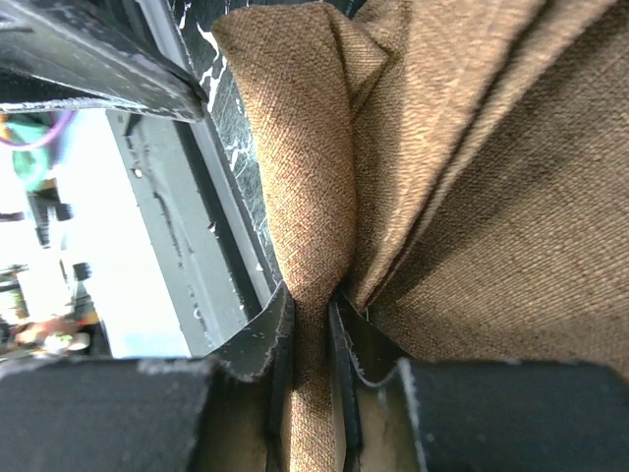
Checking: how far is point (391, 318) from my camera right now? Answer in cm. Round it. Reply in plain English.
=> It's 13 cm away.
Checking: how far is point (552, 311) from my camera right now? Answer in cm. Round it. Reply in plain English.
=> It's 9 cm away.
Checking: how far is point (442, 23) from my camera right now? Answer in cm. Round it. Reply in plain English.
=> It's 8 cm away.
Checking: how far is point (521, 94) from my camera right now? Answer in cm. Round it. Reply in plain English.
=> It's 8 cm away.
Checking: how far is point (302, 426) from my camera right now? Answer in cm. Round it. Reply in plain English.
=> It's 12 cm away.
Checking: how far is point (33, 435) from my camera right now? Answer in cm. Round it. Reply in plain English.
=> It's 3 cm away.
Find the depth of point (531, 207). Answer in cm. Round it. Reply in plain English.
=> Somewhere near 9 cm.
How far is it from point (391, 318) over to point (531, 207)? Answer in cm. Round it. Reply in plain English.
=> Looks like 6 cm.
